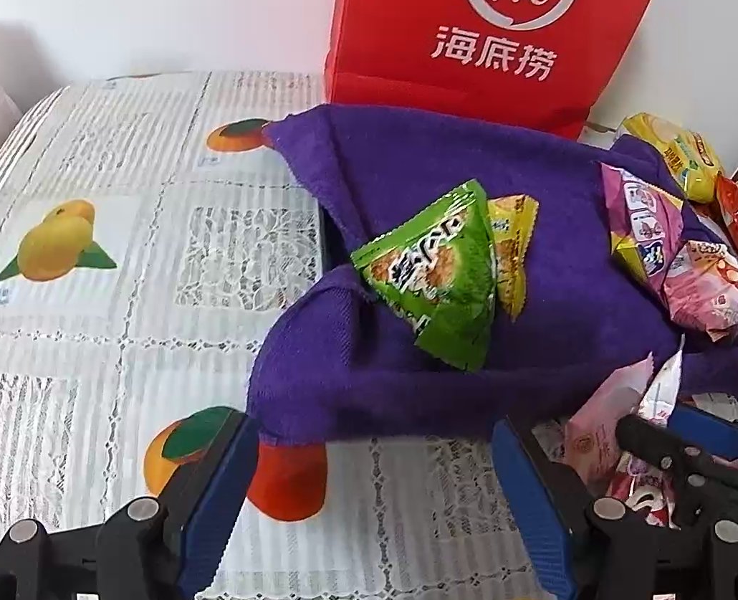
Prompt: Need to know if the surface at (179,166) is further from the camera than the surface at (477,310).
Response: yep

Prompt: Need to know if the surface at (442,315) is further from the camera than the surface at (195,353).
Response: nope

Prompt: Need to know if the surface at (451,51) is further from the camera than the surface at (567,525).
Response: yep

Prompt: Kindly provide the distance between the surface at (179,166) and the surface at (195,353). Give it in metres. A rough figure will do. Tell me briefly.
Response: It comes to 0.15 metres.

